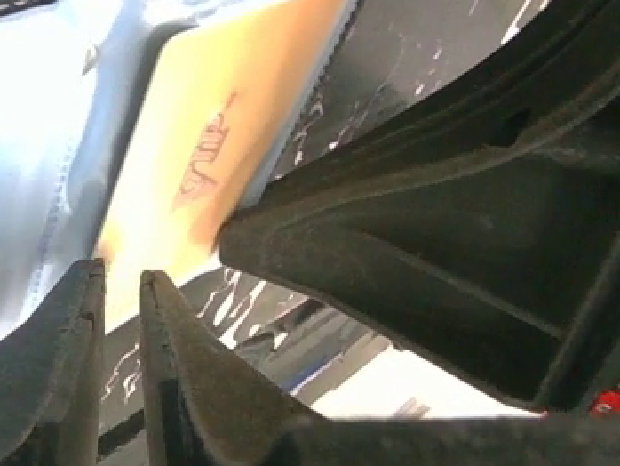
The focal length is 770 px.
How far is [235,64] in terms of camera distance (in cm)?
14.0

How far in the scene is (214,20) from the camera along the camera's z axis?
126 mm

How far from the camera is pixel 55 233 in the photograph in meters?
0.134

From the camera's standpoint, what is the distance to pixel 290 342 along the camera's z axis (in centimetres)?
36.3

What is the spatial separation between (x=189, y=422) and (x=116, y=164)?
71mm

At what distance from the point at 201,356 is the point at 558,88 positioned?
8.5 cm

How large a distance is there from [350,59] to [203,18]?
0.088 metres

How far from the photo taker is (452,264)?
0.176m

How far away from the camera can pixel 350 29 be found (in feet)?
0.636

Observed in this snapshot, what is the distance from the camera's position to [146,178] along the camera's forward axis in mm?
143

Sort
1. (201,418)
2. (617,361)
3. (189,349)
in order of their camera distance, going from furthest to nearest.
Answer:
(617,361), (189,349), (201,418)

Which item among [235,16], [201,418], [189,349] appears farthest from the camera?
[235,16]

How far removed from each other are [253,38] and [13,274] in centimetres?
6.1

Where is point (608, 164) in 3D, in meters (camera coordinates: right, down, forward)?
(0.051, -0.012, 0.149)

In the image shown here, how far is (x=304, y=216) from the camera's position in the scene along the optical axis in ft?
0.595

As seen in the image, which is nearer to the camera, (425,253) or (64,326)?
(64,326)

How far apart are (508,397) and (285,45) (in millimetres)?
90

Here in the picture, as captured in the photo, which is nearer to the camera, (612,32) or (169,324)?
(169,324)

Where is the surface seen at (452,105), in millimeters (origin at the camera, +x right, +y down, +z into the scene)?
(28, -27, 169)

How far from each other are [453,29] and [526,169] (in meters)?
0.107

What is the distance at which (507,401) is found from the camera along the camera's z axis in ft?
0.593

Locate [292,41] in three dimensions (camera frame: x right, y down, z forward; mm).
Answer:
(-4, -38, 152)

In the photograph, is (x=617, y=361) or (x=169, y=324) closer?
(x=169, y=324)
